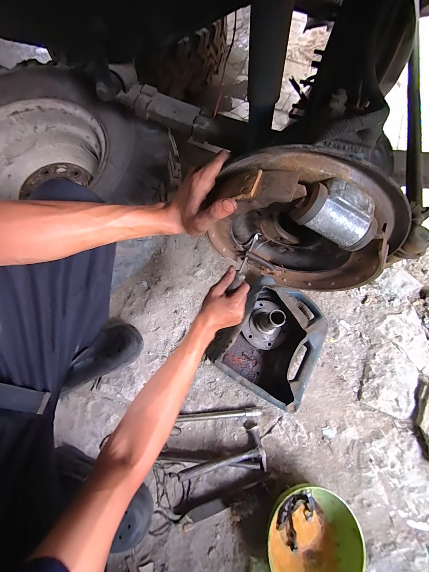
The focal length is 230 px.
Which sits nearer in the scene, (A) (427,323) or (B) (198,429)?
(B) (198,429)

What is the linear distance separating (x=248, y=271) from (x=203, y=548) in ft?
2.198

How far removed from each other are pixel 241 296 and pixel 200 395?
0.331 m

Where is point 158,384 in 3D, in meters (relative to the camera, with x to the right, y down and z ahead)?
(-0.092, 0.163, 0.375)

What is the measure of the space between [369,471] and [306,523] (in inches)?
7.70

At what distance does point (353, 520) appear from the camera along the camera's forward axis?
0.472m

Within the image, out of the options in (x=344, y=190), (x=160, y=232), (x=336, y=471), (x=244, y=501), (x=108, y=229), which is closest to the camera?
(x=344, y=190)

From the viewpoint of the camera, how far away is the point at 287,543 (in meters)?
0.491

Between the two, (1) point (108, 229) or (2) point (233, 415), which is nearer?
(1) point (108, 229)

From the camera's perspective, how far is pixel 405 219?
262 millimetres

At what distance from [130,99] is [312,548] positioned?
3.464 ft

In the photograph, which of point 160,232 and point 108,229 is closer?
point 108,229

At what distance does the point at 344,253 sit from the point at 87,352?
0.548m

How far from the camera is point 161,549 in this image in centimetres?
49.0

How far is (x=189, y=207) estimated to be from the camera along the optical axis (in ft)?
0.980

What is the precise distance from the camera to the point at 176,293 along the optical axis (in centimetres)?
70.1

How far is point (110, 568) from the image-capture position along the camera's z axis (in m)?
0.479

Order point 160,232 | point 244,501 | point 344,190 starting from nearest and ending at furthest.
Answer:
point 344,190 < point 160,232 < point 244,501

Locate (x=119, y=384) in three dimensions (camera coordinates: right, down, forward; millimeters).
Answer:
(-247, 256, 590)

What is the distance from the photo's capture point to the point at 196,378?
2.011 feet

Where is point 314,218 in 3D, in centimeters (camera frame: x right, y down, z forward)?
(10.4, -7.0, 23.8)

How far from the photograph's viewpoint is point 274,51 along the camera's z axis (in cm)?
30.2

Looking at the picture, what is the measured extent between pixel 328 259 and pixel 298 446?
48.6 cm
